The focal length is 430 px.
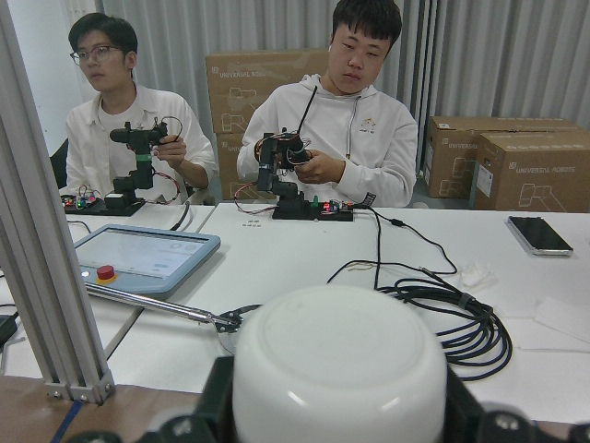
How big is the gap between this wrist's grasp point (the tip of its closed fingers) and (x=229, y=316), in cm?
54.8

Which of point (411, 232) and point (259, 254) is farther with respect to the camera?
point (411, 232)

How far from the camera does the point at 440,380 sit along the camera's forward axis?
0.380 feet

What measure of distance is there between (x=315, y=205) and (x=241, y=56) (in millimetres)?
1904

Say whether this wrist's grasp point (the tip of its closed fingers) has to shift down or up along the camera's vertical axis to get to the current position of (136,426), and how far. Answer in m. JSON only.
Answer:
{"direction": "down", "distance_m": 0.153}

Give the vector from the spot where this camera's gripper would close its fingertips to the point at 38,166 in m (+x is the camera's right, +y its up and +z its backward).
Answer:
(-0.227, 0.103, -0.196)

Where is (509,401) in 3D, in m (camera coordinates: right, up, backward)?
(0.274, -0.232, -0.551)

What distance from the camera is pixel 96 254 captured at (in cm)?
85.1

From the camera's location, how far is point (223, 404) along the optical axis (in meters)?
0.124

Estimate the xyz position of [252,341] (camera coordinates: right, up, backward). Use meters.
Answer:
(-0.013, -0.034, -0.120)

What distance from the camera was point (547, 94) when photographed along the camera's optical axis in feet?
9.856

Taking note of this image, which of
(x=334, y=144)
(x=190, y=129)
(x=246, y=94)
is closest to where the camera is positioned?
(x=334, y=144)

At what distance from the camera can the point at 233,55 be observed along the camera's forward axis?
8.716 feet

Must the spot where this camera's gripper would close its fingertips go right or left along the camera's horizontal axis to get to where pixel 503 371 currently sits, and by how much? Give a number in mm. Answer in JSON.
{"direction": "right", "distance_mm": 276}

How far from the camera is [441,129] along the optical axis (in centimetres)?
278.6

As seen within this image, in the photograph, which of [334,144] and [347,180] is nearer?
[347,180]

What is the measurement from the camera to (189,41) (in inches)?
121.98

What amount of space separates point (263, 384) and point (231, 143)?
285.7 centimetres

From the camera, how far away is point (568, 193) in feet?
7.958

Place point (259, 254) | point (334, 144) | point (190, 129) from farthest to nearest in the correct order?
point (190, 129), point (334, 144), point (259, 254)

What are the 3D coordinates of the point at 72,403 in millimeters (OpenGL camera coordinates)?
(-242, -197, -461)

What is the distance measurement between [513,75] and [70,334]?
10.778ft

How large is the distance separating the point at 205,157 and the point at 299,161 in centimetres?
46.2

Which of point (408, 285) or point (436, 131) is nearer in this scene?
point (408, 285)

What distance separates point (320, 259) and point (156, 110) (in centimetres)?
85.4

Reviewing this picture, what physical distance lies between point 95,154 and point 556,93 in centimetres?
302.2

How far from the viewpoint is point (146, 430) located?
0.436 m
